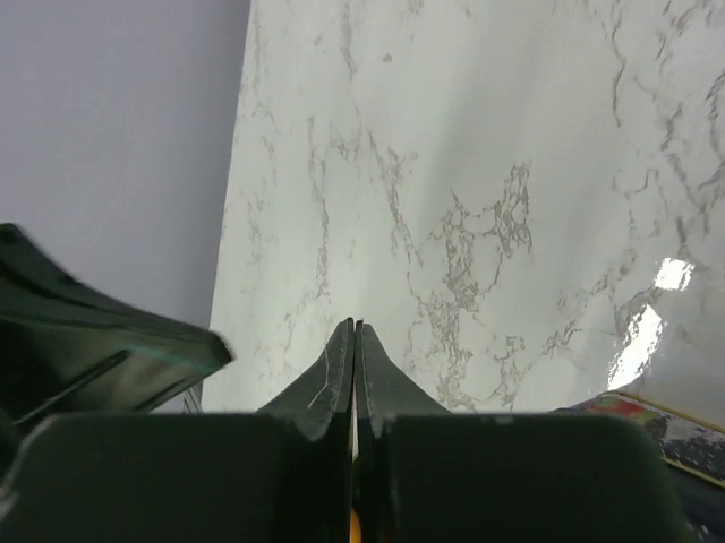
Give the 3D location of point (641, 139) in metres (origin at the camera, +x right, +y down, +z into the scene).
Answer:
(0.123, -0.058, 0.192)

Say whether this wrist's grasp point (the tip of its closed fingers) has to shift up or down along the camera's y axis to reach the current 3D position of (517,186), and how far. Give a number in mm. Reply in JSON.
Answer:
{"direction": "up", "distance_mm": 68}

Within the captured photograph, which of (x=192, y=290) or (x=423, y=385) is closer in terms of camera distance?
(x=423, y=385)

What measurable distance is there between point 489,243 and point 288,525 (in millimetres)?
238

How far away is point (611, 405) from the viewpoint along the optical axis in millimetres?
190

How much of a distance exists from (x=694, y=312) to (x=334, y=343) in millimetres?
153

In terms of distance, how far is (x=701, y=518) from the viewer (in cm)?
11.7

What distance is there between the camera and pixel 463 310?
27.4 cm

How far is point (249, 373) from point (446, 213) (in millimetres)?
362

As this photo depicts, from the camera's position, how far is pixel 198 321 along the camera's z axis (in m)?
0.726

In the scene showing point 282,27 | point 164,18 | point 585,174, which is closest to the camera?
point 585,174

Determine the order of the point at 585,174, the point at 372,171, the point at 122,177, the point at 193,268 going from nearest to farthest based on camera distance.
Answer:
the point at 585,174
the point at 372,171
the point at 122,177
the point at 193,268

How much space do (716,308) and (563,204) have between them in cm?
7.9

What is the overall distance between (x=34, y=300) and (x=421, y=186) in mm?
225

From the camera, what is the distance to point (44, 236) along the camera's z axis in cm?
55.7

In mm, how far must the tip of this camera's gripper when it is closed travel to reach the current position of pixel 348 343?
28

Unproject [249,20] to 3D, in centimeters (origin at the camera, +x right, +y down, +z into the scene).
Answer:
(-13.2, -30.1, 52.5)

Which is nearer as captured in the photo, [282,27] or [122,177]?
[282,27]

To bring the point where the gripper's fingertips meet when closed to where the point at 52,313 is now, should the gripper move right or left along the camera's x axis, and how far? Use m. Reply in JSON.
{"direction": "left", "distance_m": 0.112}

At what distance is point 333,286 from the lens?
1.281 ft

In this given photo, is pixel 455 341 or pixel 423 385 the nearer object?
pixel 455 341

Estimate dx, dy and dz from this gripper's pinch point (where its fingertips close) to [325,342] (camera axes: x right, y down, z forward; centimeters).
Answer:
(-3.0, 4.3, 25.4)

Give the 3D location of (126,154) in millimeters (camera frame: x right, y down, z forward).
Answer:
(-304, -154, 571)

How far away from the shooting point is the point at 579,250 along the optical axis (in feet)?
0.707

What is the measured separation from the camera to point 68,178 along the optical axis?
1.792ft

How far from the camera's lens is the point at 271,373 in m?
0.494

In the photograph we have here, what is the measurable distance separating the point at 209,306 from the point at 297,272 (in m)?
0.342
